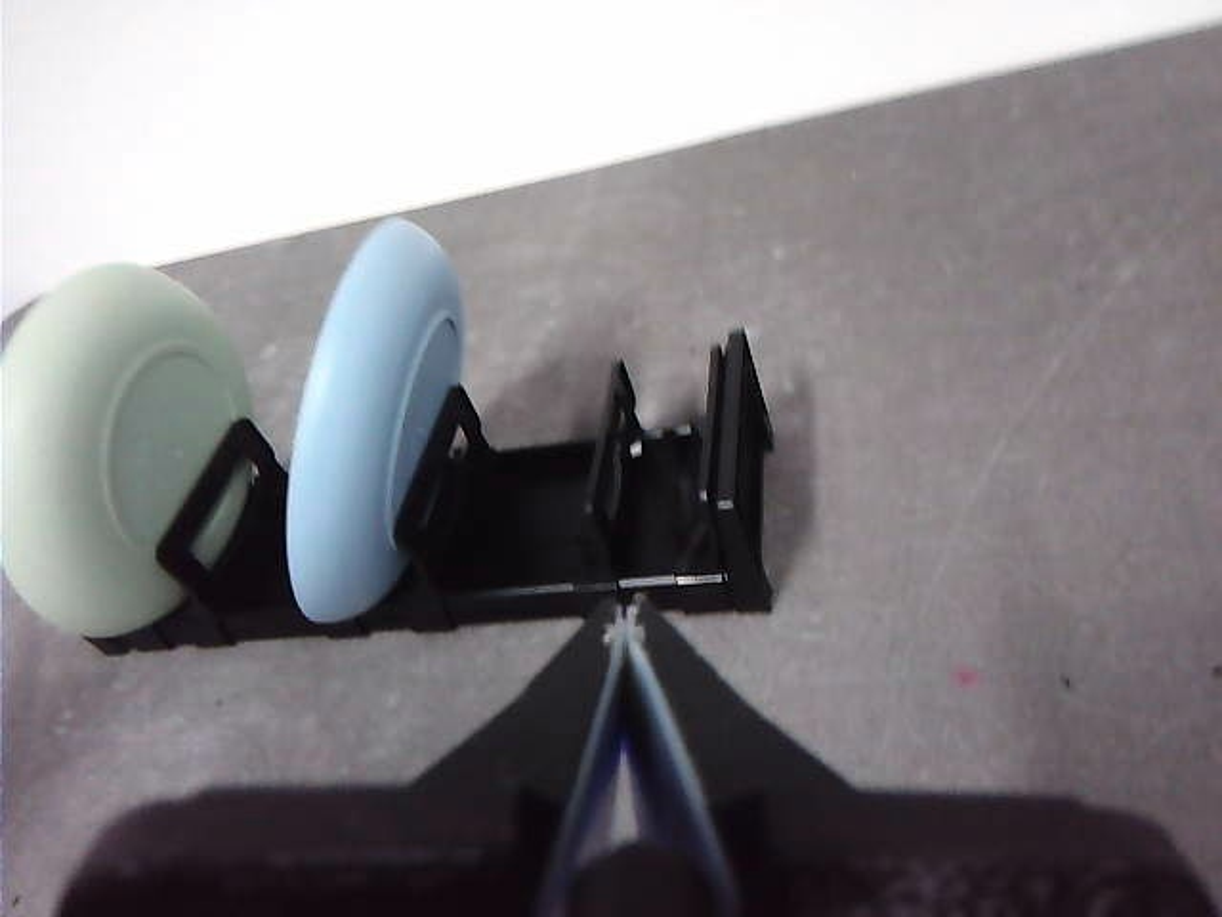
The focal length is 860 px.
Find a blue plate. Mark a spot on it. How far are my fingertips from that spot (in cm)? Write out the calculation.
Where the fingertips would meet: at (625, 621), depth ~ 13.4 cm
Blue plate: at (377, 421), depth ~ 34.9 cm
Forward = object depth - fingertip depth = 34.9 - 13.4 = 21.5 cm
Right of the fingertips ~ -10.1 cm
Down from the fingertips ~ -4.0 cm
Total distance = sqrt(forward**2 + right**2 + down**2) = sqrt(21.5**2 + (-10.1)**2 + (-4.0)**2) = 24.1 cm
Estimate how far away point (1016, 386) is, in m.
0.452
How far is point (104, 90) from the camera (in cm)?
78.7
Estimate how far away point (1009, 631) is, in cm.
36.2
